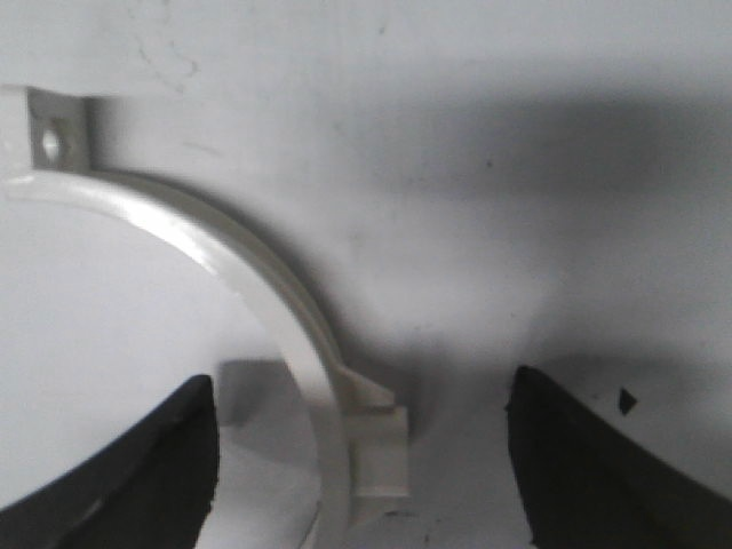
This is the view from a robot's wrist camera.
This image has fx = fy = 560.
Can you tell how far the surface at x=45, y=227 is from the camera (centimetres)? 12.7
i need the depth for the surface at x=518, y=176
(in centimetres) 12.2
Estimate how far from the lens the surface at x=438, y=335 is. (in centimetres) 12.8
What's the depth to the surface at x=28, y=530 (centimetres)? 6.5
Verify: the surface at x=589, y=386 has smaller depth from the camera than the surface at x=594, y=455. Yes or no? no
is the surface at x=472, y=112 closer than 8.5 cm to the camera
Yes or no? no
